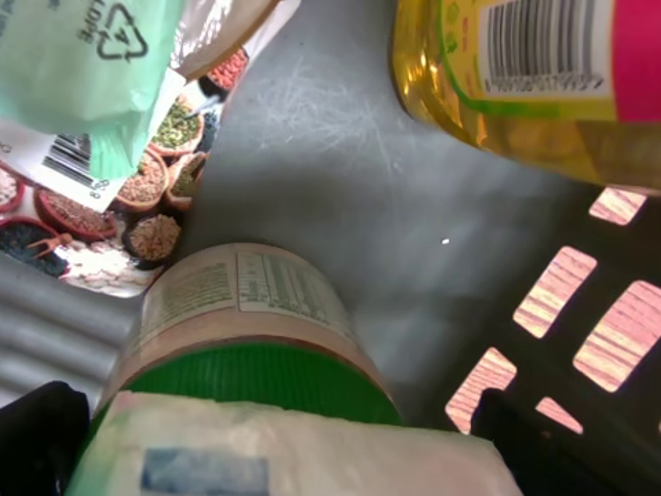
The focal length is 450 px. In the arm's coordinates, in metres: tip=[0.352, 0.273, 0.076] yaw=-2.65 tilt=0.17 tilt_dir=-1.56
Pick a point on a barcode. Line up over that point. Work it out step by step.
Barcode: at (548, 76)
Going straight down, the gripper lands at: (257, 302)
Error right in the image ≈ 0.042 m
Error up in the image ≈ 0.066 m
Image right, in the arm's axes = (cos(yaw), sin(yaw)) = (cos(-2.65), sin(-2.65)) = (-0.882, -0.472)
Image up, in the arm's axes = (-sin(yaw), cos(yaw)) = (0.472, -0.882)
Move = error right × image right + error up × image up = 0.042 × (-0.882, -0.472) + 0.066 × (0.472, -0.882) = (-0.006, -0.078) m
Target = tip + move = (0.352, 0.273) + (-0.006, -0.078) = (0.346, 0.195) m
Length of the move = √((-0.006)² + (-0.078)²) = 0.078 m
Already lined up (within 0.02 m)? 0.078 ≥ 0.02, so no
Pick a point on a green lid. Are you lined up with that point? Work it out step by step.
Green lid: at (244, 375)
Going straight down, the gripper lands at: (257, 302)
Error right in the image ≈ -0.005 m
Error up in the image ≈ 0.016 m (as if seen from straight overhead; perspective puts the point's pixel below the landing spot)
Image right, in the arm's axes = (cos(yaw), sin(yaw)) = (cos(-2.65), sin(-2.65)) = (-0.882, -0.472)
Image up, in the arm's axes = (-sin(yaw), cos(yaw)) = (0.472, -0.882)
Move = error right × image right + error up × image up = -0.005 × (-0.882, -0.472) + 0.016 × (0.472, -0.882) = (0.012, -0.012) m
Target = tip + move = (0.352, 0.273) + (0.012, -0.012) = (0.364, 0.261) m
Length of the move = √(0.012² + (-0.012)²) = 0.017 m
Lined up (within 0.02 m)? 0.017 < 0.02, so yes
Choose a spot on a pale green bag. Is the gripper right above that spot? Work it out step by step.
Pale green bag: at (13, 55)
Going straight down, the gripper lands at: (257, 302)
Error right in the image ≈ -0.044 m
Error up in the image ≈ 0.069 m
Image right, in the arm's axes = (cos(yaw), sin(yaw)) = (cos(-2.65), sin(-2.65)) = (-0.882, -0.472)
Image up, in the arm's axes = (-sin(yaw), cos(yaw)) = (0.472, -0.882)
Move = error right × image right + error up × image up = -0.044 × (-0.882, -0.472) + 0.069 × (0.472, -0.882) = (0.071, -0.040) m
Target = tip + move = (0.352, 0.273) + (0.071, -0.040) = (0.423, 0.233) m
Length of the move = √(0.071² + (-0.040)²) = 0.081 m
Lined up (within 0.02 m)? 0.081 ≥ 0.02, so no
